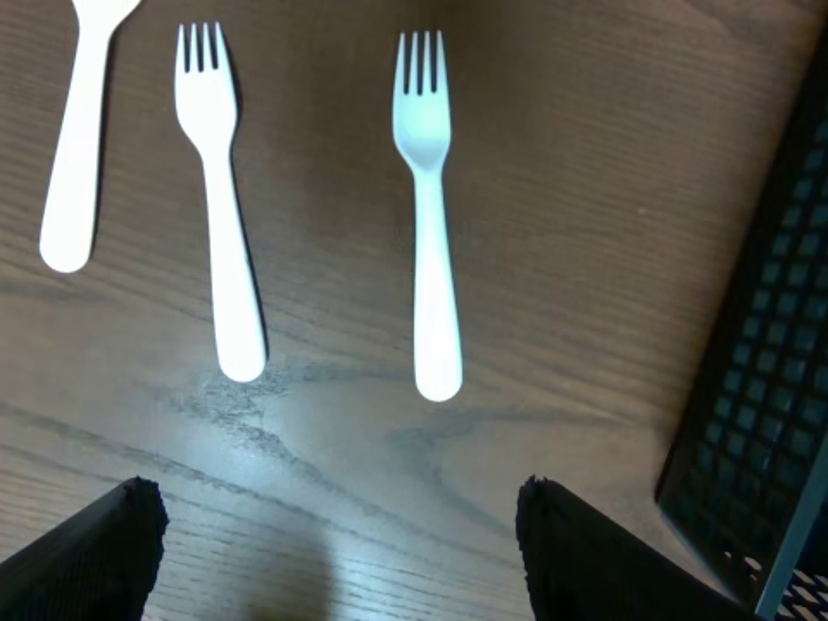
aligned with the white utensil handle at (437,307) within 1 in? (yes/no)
No.
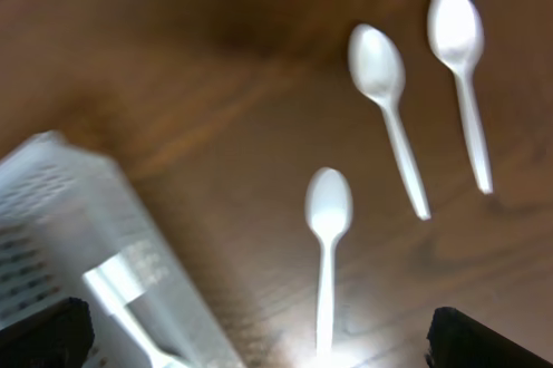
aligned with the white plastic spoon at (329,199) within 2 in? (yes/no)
No.
